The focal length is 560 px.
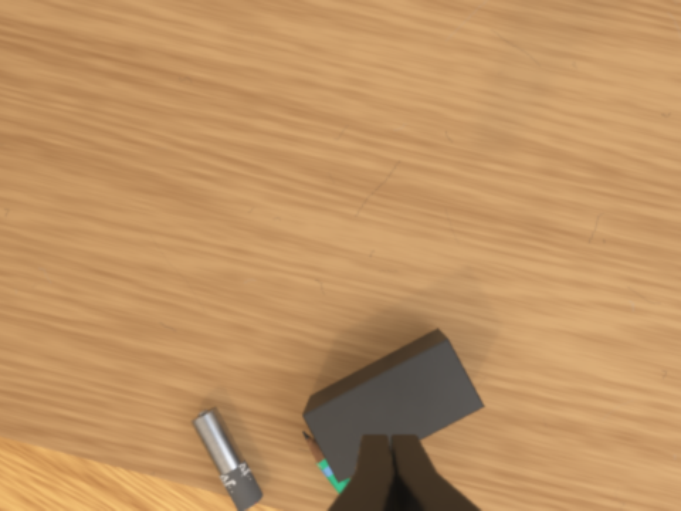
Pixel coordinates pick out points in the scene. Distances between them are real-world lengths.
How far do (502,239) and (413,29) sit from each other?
11.5 centimetres

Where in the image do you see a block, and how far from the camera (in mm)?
(392,400), 247 mm

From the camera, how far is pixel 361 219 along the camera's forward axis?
0.934ft

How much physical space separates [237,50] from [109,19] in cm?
6.8

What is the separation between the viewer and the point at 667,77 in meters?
0.278

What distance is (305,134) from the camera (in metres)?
0.286

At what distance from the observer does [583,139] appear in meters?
0.279

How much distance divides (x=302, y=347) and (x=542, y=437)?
128mm

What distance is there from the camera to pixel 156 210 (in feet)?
0.951

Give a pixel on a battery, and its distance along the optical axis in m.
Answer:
(227,459), 0.274 m

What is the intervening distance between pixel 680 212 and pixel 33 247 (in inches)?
12.90

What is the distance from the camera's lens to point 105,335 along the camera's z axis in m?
0.291

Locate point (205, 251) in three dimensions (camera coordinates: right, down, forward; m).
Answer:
(-0.069, -0.002, 0.289)

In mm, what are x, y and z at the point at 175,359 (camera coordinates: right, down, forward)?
(-85, 53, 289)

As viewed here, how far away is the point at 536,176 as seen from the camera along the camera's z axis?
0.281 m

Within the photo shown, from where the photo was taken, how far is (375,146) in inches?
11.20
